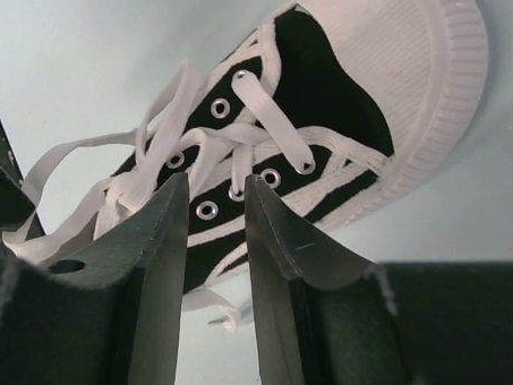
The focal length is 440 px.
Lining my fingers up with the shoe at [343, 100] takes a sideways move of 0.051 meters right.
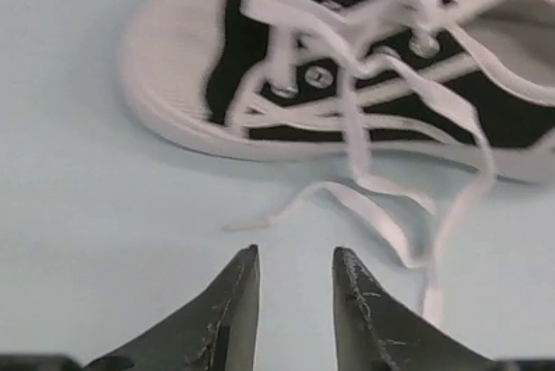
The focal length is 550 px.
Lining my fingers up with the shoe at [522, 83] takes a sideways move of 0.088 meters right.
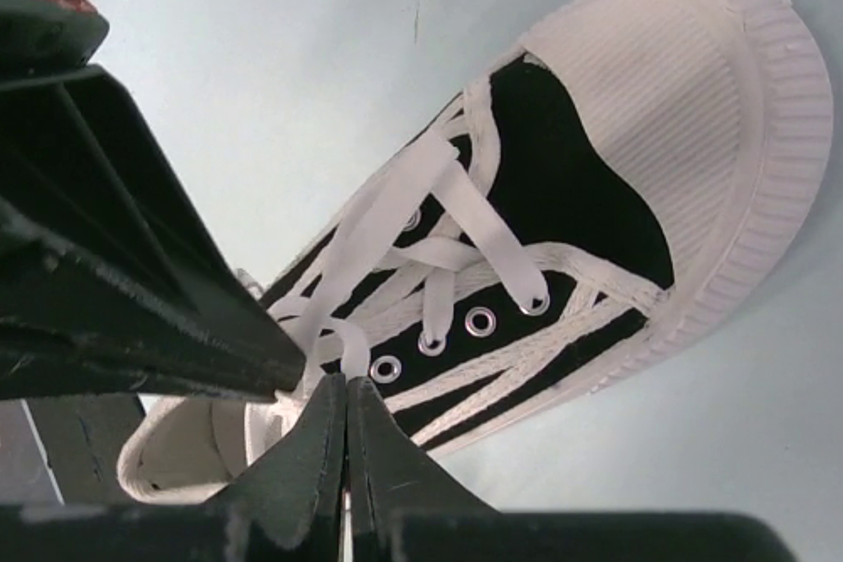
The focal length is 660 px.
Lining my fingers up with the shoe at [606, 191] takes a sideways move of 0.066 meters right.
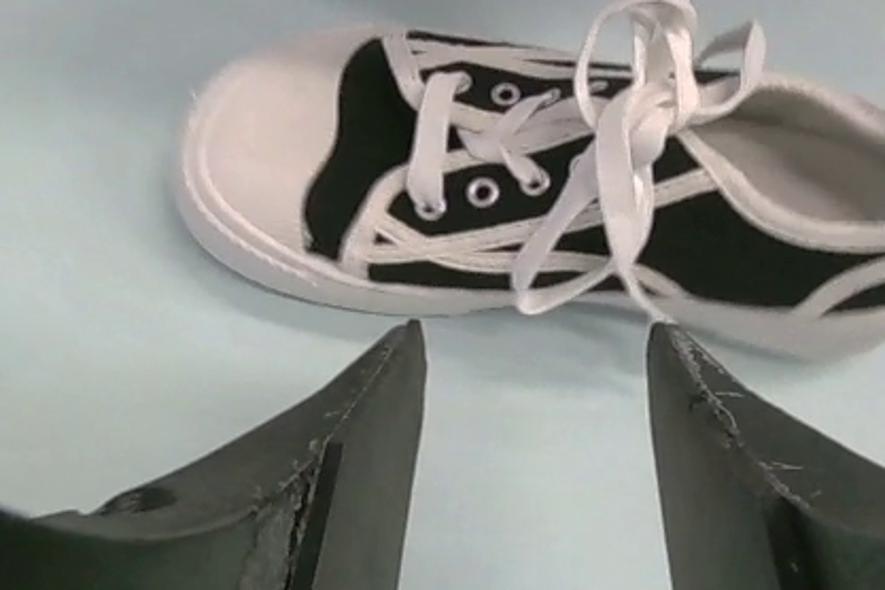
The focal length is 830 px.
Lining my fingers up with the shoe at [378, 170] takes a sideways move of 0.047 meters left.
